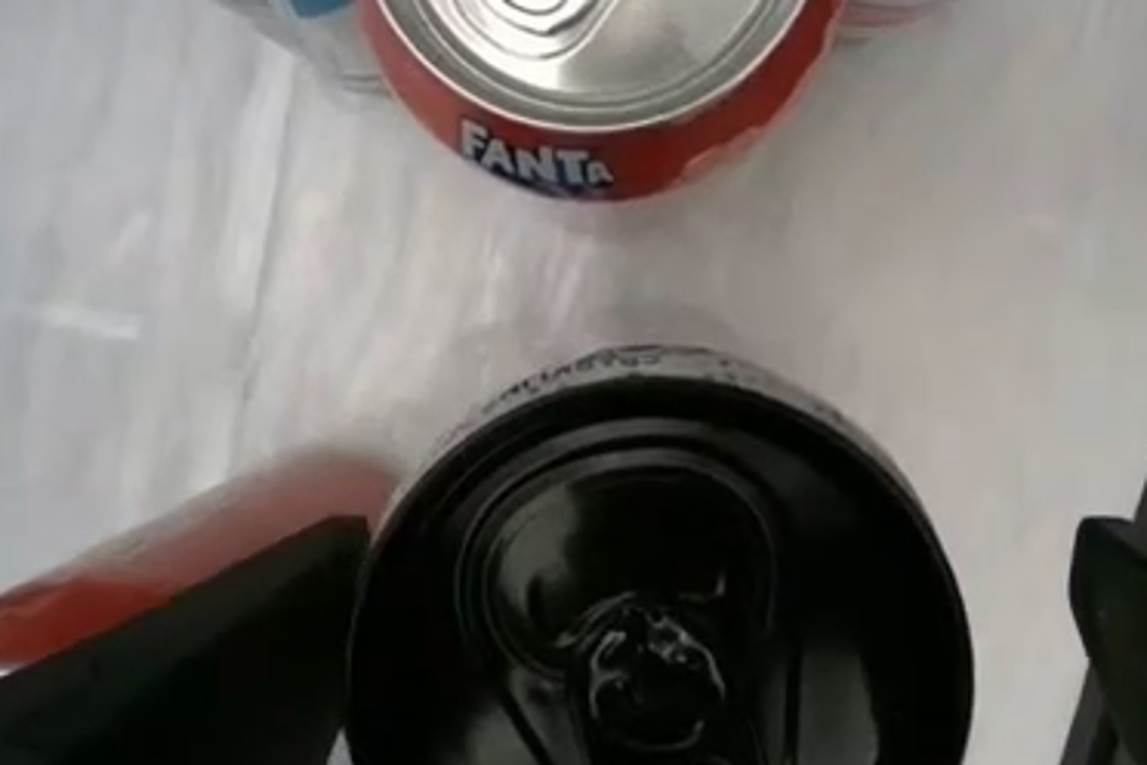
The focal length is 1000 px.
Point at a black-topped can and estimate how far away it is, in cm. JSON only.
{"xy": [658, 686], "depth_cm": 8.3}
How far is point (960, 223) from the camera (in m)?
0.235
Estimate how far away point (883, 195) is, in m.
0.235
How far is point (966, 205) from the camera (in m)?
0.235
